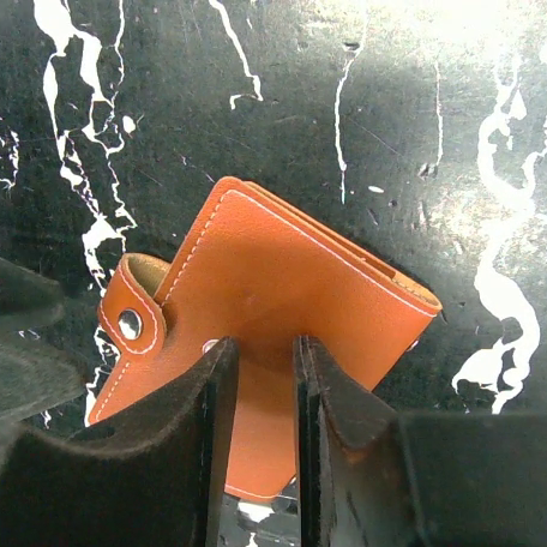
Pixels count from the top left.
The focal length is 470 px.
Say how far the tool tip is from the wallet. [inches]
around 0.9in

